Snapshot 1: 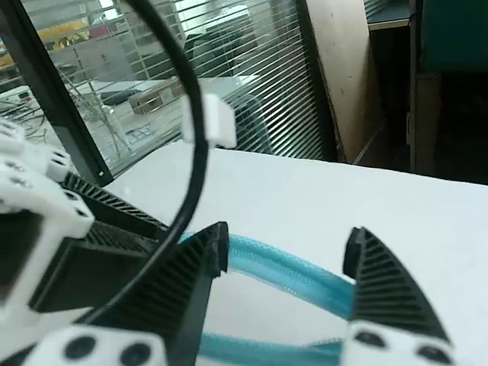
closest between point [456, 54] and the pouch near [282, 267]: the pouch near [282, 267]
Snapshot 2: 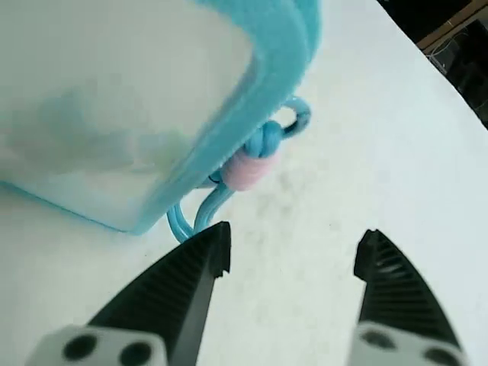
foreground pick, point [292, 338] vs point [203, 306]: point [203, 306]
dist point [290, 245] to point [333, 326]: 74 mm
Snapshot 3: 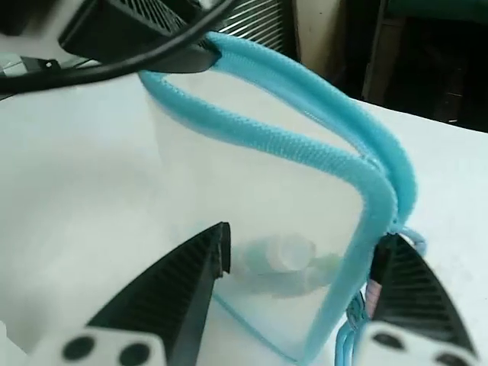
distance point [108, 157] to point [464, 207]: 414 mm
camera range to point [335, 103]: 137 mm
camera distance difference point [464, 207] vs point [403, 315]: 275 mm
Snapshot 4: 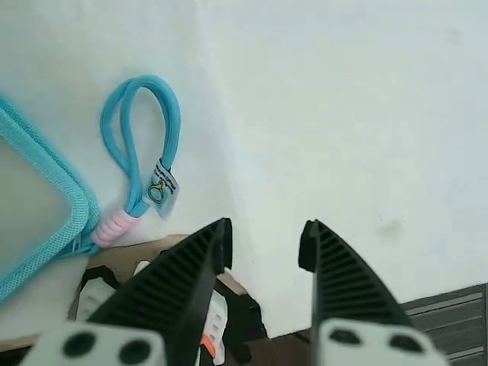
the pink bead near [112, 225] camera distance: 215 mm
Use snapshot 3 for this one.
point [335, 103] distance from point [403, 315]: 84 mm
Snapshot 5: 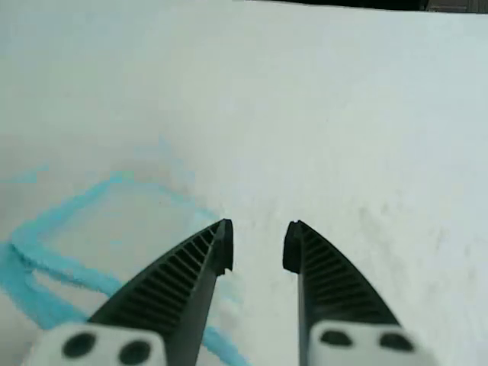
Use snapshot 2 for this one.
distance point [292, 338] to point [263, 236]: 79 mm
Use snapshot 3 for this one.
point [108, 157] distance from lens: 439 mm
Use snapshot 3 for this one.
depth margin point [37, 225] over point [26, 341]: 83 mm
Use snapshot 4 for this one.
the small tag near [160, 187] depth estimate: 211 mm
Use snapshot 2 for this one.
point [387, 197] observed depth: 336 mm
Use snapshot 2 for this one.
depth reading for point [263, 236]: 271 mm
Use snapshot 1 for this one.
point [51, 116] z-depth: 654 mm
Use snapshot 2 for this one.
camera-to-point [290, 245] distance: 279 mm
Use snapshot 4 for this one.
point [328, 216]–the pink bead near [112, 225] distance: 140 mm
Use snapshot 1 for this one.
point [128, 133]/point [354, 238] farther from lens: point [128, 133]
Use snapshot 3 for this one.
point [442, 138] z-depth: 436 mm
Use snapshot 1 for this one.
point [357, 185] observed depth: 462 mm
